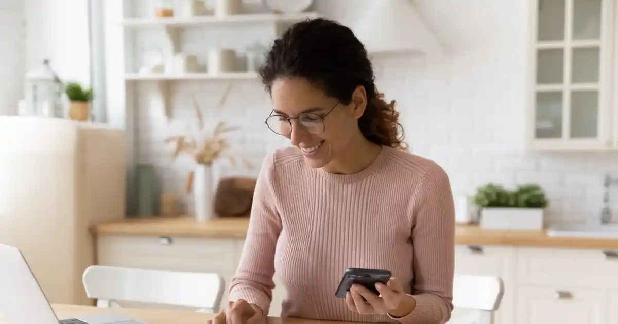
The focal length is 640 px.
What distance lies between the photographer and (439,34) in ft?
11.0

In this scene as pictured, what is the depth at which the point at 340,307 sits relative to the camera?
5.30 ft

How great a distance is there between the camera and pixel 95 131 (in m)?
3.22

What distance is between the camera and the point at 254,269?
5.57ft

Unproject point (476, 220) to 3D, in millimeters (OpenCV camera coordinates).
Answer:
(875, 308, 3320)

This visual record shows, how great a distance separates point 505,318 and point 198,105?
1.99 m

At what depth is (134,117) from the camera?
3.71m

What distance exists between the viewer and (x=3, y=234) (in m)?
3.03

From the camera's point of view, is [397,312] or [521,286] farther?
[521,286]

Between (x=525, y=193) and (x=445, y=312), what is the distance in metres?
1.72

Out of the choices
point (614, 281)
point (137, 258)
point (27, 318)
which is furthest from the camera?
point (137, 258)

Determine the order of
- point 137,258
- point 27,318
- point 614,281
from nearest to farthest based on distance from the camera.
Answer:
point 27,318, point 614,281, point 137,258

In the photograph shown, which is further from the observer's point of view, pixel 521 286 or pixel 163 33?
pixel 163 33

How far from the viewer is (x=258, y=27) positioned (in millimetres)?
3502

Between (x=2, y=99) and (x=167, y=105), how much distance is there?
34.0 inches

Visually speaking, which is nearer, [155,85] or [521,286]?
[521,286]

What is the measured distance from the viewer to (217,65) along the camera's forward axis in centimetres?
337

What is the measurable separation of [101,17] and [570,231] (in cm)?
277

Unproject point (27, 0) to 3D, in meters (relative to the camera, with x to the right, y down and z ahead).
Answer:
(-1.59, -0.92, 3.60)

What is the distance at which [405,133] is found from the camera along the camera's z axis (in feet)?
11.0

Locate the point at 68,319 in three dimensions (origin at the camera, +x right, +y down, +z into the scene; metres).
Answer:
(-0.60, 0.39, 1.59)

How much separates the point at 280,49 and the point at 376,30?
172 centimetres

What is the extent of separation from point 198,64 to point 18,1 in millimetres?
1082
